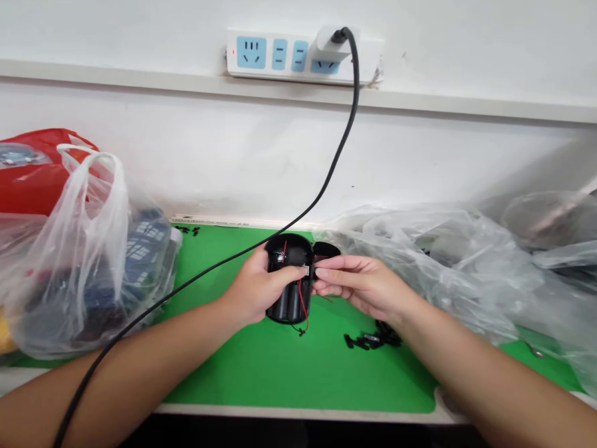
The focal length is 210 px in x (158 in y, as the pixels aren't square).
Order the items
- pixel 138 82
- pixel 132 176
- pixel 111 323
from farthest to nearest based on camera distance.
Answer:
pixel 132 176
pixel 138 82
pixel 111 323

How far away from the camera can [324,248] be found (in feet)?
1.325

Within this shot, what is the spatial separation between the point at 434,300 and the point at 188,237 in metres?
0.444

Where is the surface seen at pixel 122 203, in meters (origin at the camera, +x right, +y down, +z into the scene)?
(-0.155, -0.023, 0.168)

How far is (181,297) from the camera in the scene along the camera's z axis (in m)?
0.305

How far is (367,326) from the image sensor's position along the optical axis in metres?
0.321

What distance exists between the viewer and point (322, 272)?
0.272 metres

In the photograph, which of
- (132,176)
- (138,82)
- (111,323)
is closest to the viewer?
(111,323)

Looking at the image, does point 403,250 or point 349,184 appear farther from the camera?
point 349,184

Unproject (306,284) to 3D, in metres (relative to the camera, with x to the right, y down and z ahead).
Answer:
(0.009, 0.099, 0.264)

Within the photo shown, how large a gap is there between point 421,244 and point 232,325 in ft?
1.464

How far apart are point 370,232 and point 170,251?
377 mm

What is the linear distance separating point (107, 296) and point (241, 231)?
11.67 inches

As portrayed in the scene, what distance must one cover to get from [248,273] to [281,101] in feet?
1.061

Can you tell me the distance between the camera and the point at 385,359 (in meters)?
0.284

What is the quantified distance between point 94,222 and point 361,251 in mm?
403

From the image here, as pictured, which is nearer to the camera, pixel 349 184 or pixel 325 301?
pixel 325 301

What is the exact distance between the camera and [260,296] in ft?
0.741

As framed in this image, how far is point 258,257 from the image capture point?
0.869ft

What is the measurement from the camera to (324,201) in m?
0.478

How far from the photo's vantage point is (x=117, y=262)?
180 mm

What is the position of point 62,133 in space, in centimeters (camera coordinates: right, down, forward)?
(-36.3, -18.6, 28.1)

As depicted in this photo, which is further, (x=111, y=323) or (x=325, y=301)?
(x=325, y=301)
